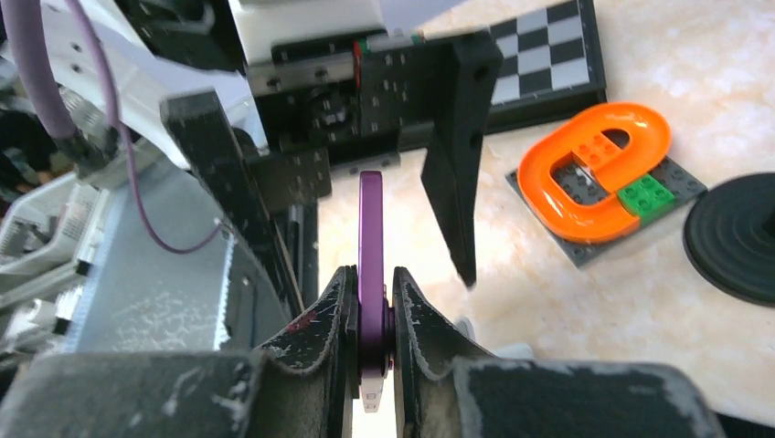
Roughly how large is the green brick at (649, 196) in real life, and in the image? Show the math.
Real size ≈ 3.5 cm
Edges: (628, 211), (664, 187)
Apparent size = √((664 - 628)² + (211 - 187)²) = 43 px
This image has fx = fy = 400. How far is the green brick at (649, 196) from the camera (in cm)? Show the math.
Depth = focal length · real size / apparent size = 400 · 3.5 / 43 = 32.6 cm
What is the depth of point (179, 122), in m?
0.141
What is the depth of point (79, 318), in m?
0.718
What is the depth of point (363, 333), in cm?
11.1
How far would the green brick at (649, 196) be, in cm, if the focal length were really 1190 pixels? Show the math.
Depth = focal length · real size / apparent size = 1190 · 3.5 / 43 = 96.9 cm
